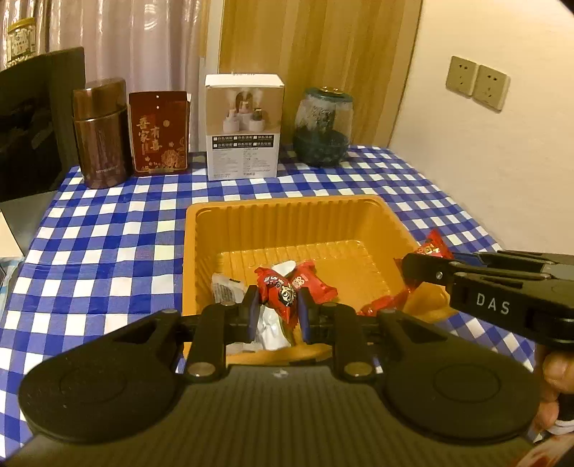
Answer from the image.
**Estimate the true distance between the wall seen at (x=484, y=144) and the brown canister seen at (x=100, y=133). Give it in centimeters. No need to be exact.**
Roughly 77 centimeters

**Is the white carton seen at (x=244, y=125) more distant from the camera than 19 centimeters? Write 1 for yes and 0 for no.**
1

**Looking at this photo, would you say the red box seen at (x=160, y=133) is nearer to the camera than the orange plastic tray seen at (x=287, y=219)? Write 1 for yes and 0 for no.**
0

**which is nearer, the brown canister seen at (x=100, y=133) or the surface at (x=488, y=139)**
The brown canister seen at (x=100, y=133)

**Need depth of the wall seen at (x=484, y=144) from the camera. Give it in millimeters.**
Roughly 444 millimeters

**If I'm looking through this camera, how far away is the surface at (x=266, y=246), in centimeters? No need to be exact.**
Roughly 37 centimeters

